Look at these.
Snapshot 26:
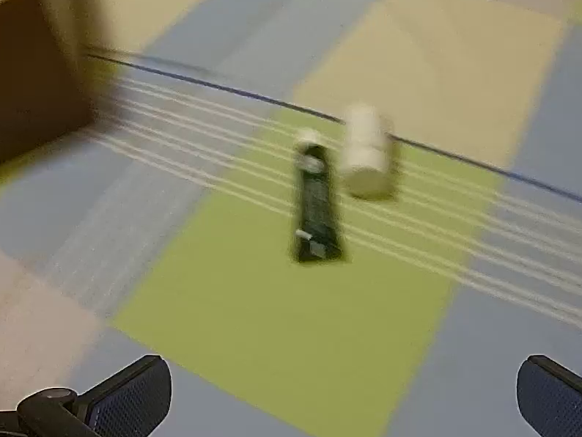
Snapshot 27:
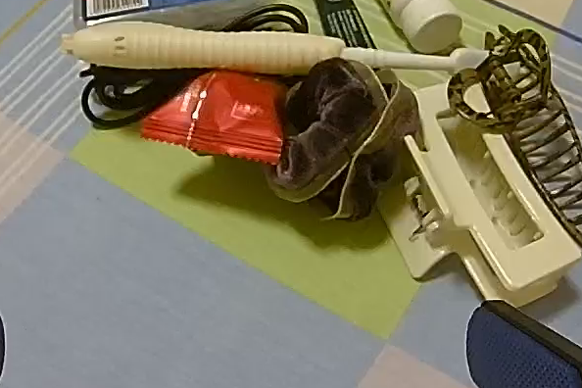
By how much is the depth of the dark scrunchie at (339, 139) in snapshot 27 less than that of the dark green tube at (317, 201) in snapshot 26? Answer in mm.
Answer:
45 mm.
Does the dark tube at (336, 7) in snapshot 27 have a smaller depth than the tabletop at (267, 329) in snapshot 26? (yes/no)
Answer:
No.
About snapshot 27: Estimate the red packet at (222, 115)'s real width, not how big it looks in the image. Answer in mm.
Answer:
44 mm.
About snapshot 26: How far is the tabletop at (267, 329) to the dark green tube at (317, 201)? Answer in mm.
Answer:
73 mm.
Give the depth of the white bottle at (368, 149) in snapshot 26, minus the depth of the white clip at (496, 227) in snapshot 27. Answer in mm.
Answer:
42 mm.
